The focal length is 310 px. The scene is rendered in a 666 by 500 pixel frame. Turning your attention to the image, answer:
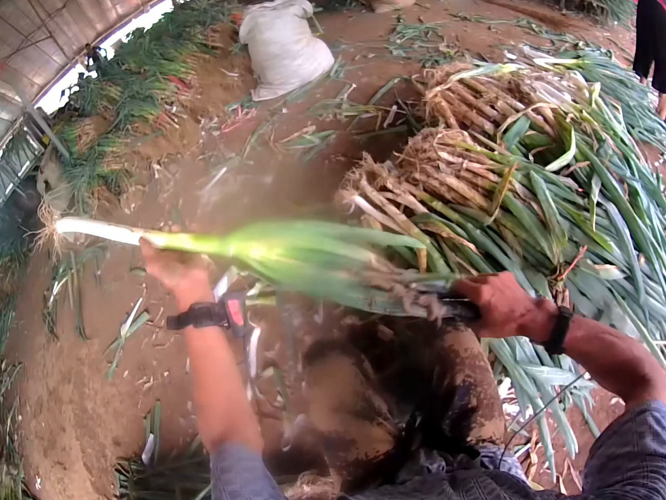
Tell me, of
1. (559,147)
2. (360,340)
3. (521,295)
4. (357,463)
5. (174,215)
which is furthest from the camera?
(174,215)

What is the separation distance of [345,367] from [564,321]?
36.5 cm

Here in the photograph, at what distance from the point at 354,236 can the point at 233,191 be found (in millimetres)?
1121

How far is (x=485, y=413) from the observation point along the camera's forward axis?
0.437 m

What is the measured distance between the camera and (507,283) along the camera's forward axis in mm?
379

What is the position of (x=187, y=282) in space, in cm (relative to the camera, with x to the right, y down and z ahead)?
(-20.5, 4.9, 39.8)

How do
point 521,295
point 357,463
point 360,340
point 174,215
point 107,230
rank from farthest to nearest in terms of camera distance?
point 174,215
point 360,340
point 357,463
point 107,230
point 521,295

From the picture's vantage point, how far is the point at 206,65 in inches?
66.44

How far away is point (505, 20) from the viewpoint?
181.2cm

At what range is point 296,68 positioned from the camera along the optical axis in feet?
5.559

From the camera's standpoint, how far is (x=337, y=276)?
522mm

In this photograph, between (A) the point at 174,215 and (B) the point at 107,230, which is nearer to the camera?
(B) the point at 107,230

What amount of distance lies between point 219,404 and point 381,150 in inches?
48.16

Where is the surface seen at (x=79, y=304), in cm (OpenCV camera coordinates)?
(-161.4, 38.5, 142.9)

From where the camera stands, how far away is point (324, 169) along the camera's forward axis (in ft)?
4.487

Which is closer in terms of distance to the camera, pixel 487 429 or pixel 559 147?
pixel 487 429

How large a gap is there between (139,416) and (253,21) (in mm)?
2100

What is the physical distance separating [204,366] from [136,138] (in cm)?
196.4

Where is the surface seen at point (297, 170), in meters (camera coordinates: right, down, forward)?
(-0.170, -0.379, 1.409)

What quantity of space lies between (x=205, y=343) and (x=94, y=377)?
1.440 meters

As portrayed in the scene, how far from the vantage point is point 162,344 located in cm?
115.3

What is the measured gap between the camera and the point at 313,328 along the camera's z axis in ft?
3.411

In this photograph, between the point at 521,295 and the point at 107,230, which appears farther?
the point at 107,230
